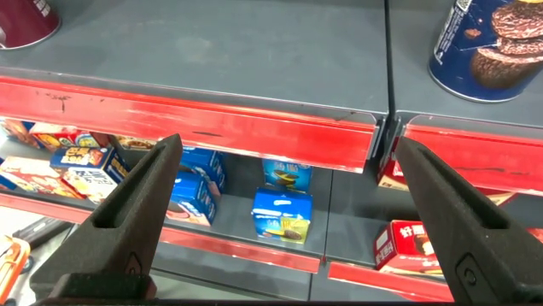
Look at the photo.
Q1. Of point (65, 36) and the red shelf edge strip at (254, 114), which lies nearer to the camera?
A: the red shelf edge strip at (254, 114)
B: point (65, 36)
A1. A

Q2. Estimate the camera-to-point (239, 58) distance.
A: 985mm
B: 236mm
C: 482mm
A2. B

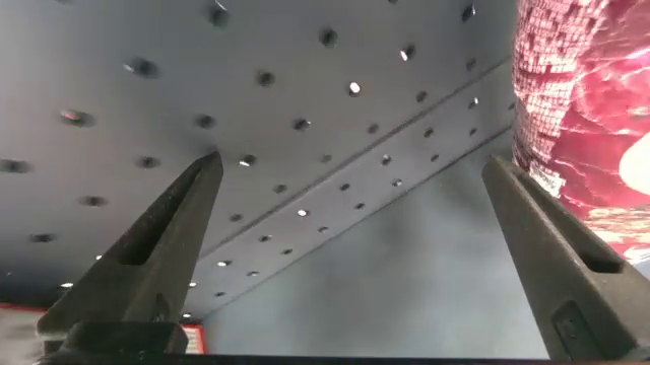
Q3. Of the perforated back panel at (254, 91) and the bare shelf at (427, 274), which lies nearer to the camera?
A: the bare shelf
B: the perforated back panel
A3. B

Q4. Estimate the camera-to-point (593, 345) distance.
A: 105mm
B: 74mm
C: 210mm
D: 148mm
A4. B

